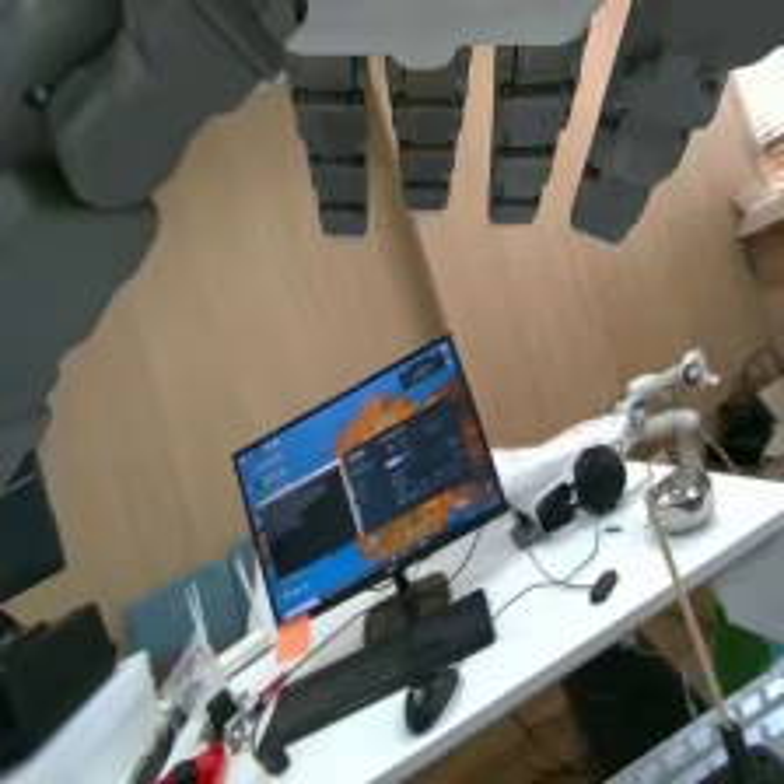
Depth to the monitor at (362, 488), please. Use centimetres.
about 107.4 cm
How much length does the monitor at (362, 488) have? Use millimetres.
about 544 mm
